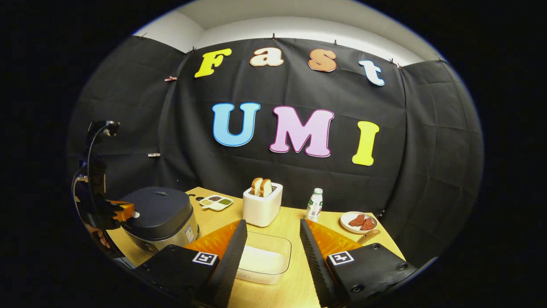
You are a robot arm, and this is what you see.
point [160, 149] z distance from camera: 77.6cm
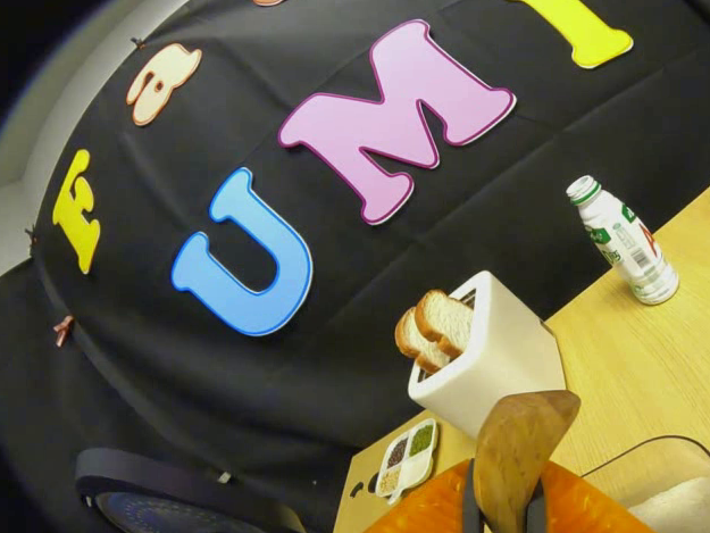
point [458, 344] z distance from camera: 36.5cm
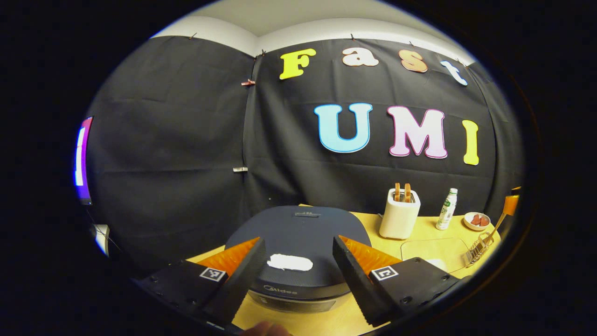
point [312, 185] z distance from camera: 83.8cm
